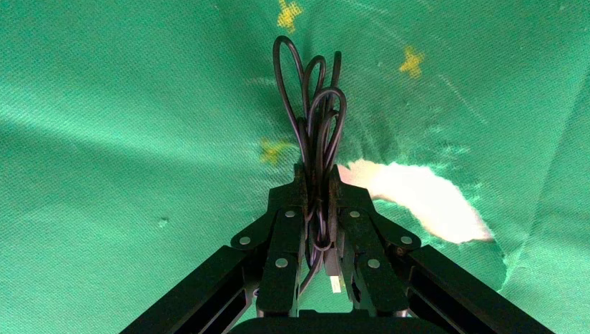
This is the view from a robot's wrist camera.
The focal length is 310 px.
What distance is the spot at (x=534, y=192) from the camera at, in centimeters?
Approximately 17cm.

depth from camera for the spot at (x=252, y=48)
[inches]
About 6in from the camera.

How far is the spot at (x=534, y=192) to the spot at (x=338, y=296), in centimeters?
roughly 12cm

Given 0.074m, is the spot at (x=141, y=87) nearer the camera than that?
No

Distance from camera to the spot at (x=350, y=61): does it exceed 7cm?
Yes

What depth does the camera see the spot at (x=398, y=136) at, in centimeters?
I'd say 16cm.

